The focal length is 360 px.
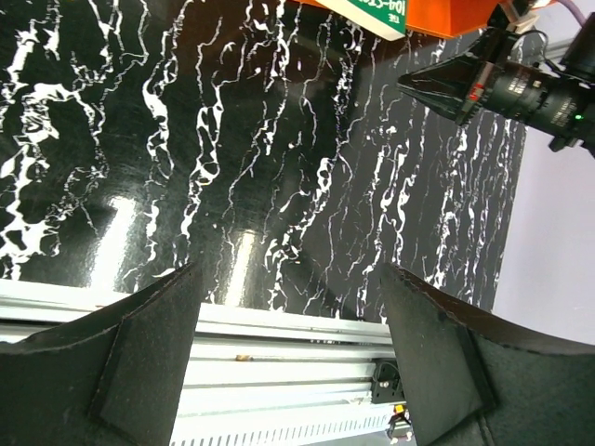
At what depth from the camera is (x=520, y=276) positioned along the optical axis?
792mm

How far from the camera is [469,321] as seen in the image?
0.09 m

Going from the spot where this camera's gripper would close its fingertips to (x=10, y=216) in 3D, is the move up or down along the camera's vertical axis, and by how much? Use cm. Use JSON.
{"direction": "up", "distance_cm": 2.7}

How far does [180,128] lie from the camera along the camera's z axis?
349mm

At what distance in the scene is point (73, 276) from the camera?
1.000ft

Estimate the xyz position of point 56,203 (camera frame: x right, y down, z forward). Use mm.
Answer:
(-198, -19, 293)

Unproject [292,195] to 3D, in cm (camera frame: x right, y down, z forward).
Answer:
(-0.8, -3.7, 43.7)

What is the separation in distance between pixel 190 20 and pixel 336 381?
47.6 cm

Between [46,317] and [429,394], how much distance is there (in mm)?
322

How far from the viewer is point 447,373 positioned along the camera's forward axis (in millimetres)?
87

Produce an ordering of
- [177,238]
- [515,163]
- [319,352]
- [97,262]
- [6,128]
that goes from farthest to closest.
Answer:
1. [515,163]
2. [319,352]
3. [177,238]
4. [97,262]
5. [6,128]

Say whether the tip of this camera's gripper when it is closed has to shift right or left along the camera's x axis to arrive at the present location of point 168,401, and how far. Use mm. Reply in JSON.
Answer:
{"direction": "left", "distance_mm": 38}

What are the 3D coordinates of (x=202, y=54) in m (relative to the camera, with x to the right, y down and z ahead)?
(-0.095, -0.170, 0.355)

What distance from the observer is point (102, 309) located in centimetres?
9.4

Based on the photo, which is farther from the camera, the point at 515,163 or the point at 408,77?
the point at 515,163

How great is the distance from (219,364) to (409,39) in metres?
0.53

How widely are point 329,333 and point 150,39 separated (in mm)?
402

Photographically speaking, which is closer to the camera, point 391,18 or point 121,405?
point 121,405

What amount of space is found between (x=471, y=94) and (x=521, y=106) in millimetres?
61

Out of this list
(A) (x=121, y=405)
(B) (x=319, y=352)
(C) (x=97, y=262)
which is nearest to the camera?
(A) (x=121, y=405)

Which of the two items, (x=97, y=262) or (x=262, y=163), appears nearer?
(x=97, y=262)

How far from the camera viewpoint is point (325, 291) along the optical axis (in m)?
0.48

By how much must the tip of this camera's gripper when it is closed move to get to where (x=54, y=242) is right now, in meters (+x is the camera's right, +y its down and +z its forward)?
(-0.199, -0.006, 0.145)

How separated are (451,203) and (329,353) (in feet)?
1.17

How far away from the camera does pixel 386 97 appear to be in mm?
526

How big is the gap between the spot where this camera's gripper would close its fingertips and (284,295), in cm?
30.2

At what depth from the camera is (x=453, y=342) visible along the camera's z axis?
8.4cm
